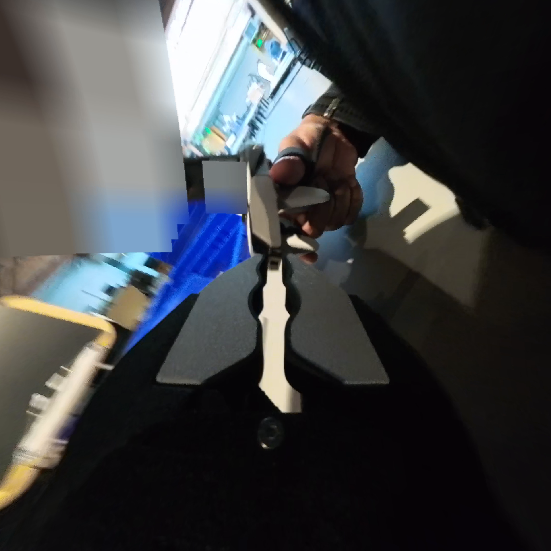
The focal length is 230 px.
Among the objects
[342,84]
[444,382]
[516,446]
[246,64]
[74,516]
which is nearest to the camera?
[74,516]

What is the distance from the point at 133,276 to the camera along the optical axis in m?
2.87

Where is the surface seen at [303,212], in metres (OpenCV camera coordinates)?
(0.026, -0.059, 0.216)

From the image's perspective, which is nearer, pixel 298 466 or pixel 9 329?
pixel 298 466

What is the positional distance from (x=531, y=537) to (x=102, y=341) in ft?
2.22

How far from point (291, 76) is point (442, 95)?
452.7 centimetres

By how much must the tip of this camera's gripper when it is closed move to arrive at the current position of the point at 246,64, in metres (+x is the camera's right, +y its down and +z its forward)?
(-0.569, -4.124, 4.379)

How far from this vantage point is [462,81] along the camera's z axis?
6.4 centimetres

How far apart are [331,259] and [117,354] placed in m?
2.49

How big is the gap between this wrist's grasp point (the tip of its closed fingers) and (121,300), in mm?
2122

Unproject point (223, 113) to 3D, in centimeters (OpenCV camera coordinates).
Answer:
(-110.6, -342.1, 488.2)

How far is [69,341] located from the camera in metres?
0.51

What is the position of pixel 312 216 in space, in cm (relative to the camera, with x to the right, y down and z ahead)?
(3.4, -5.5, 21.6)

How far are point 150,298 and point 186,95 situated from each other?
15.253 feet

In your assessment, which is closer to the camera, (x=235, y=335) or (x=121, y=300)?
(x=235, y=335)

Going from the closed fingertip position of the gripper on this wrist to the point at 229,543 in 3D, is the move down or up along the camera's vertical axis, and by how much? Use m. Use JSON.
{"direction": "down", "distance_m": 0.053}

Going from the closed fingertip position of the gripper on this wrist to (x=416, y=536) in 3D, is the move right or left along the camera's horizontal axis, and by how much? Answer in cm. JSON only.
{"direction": "right", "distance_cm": 2.3}

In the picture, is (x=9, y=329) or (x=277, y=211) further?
(x=9, y=329)

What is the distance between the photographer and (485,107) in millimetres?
65

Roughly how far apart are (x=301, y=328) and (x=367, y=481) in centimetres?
4.2

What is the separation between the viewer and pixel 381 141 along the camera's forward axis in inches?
11.62

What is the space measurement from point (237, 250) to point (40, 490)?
2.19 m

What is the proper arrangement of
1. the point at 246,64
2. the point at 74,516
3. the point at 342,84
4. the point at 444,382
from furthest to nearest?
the point at 246,64
the point at 342,84
the point at 444,382
the point at 74,516

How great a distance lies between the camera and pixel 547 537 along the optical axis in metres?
0.08

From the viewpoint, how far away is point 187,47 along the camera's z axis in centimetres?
450.3

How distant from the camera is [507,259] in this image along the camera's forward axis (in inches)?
5.16

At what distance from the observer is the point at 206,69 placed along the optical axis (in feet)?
15.41
